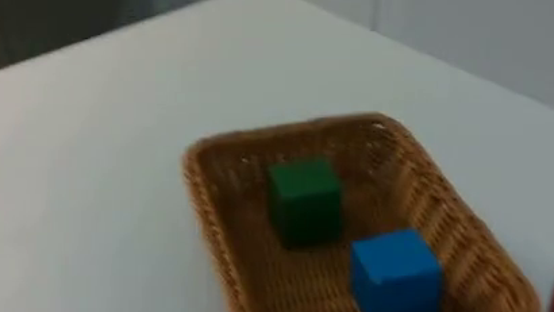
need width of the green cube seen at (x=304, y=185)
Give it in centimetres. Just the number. 5.9
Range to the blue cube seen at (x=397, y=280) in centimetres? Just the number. 55.8
